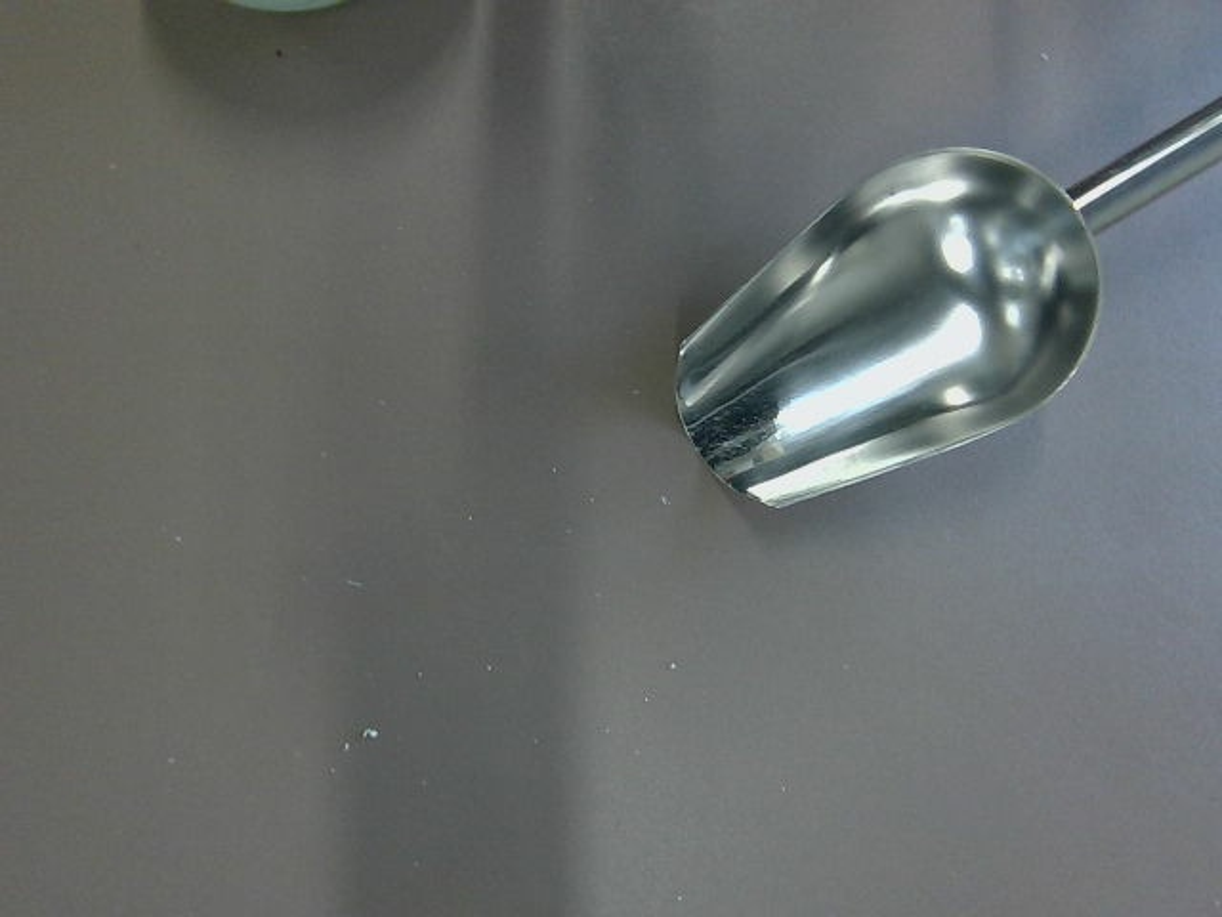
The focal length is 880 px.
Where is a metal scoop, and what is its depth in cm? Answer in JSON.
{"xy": [888, 327], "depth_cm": 31.6}
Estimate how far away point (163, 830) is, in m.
0.34
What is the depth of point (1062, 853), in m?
0.33
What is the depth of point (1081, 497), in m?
0.33
